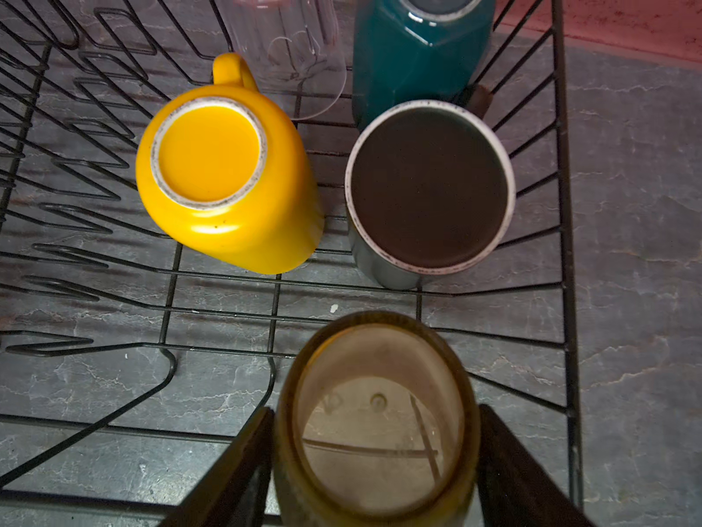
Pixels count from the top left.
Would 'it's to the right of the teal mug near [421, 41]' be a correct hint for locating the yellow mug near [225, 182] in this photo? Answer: No.
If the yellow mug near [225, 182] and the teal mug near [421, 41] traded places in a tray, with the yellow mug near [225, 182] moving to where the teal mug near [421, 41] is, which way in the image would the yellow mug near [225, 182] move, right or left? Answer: Right.
